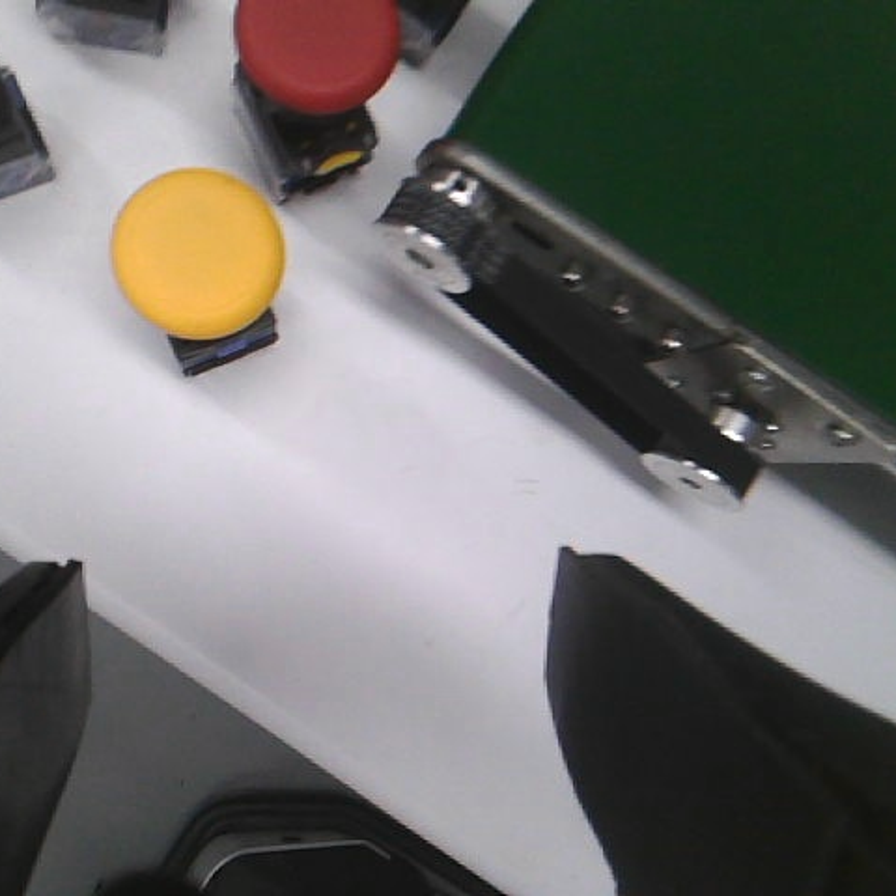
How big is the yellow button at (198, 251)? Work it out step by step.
Physical size ≈ 3.8 cm
Opposite edges: (138, 191), (260, 313)
Size in the image = √((260 - 138)² + (313 - 191)²) = 173 px
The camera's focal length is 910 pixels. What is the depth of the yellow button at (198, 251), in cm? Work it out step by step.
Distance from the camera = focal length × physical size / size in the image = 910 × 3.8 / 173 = 20.0 cm
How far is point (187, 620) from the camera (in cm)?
26.3
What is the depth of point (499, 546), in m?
0.273
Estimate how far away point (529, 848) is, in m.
0.266
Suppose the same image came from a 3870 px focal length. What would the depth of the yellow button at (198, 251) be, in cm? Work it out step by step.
Distance from the camera = focal length × physical size / size in the image = 3870 × 3.8 / 173 = 85.0 cm
